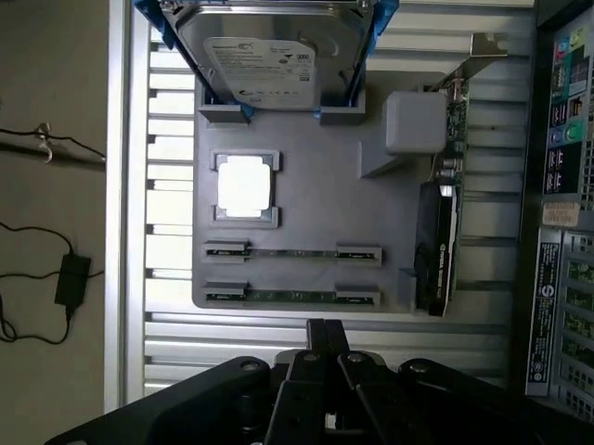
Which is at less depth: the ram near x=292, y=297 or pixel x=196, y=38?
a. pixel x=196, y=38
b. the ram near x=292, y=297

a. pixel x=196, y=38

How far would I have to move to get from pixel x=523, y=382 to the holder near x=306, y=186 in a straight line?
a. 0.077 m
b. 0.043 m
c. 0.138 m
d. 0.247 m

d. 0.247 m

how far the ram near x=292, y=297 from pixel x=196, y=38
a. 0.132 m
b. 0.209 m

b. 0.209 m

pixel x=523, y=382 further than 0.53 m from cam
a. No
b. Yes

a. No

